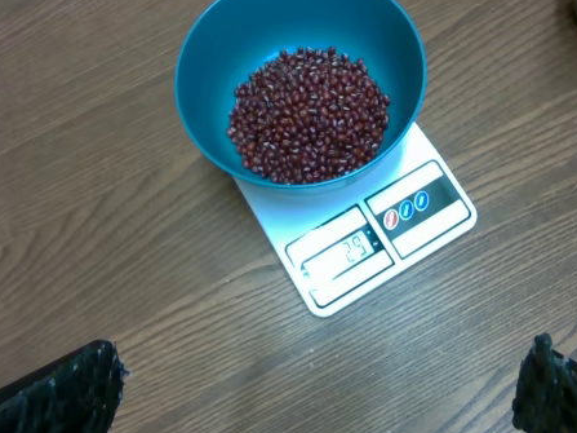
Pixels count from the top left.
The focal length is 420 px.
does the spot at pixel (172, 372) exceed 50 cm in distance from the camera no
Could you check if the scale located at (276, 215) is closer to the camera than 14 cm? no
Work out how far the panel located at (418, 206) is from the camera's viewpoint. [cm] 32.3 cm from the camera.
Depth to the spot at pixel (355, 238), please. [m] I'd say 0.323 m.
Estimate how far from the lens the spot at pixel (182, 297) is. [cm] Looks like 34.8 cm.
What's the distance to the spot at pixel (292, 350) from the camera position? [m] The depth is 0.324 m.
